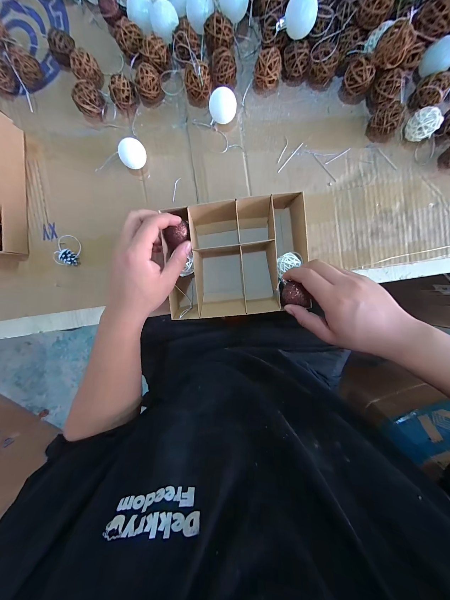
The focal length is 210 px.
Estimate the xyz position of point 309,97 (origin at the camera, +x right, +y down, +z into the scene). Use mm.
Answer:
(126, -302, 314)

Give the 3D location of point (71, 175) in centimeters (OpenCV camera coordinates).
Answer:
(-25.4, -20.5, 34.9)

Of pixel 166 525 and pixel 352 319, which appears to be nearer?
pixel 166 525

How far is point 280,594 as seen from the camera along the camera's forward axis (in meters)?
0.141

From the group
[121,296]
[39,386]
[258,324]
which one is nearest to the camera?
[121,296]

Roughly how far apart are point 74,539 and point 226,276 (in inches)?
12.50

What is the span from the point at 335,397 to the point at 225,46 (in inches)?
20.25

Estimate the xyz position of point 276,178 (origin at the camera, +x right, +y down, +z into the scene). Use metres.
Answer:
(0.080, -0.189, 0.328)

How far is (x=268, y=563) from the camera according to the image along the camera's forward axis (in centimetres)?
15.3

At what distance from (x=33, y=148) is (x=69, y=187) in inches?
3.51

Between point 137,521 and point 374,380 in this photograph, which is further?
point 374,380

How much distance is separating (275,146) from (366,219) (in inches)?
7.06

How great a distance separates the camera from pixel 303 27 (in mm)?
270

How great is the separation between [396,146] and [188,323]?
474 mm

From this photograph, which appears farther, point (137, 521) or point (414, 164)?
point (414, 164)

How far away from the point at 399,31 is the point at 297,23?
0.120 meters

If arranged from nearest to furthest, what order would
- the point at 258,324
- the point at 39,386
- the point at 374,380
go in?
the point at 258,324 < the point at 374,380 < the point at 39,386

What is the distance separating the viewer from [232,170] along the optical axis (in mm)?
332

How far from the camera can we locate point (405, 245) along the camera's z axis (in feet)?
1.058

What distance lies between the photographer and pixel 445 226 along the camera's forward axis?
31.8 centimetres

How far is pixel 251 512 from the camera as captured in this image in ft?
0.597

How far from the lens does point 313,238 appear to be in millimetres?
333

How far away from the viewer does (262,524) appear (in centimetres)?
17.5
